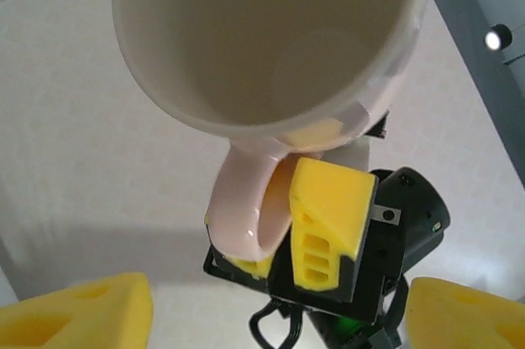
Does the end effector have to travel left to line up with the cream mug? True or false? False.
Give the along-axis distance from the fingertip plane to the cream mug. 9.4 centimeters.
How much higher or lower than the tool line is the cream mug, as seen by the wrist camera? Up by 5.5 centimeters.
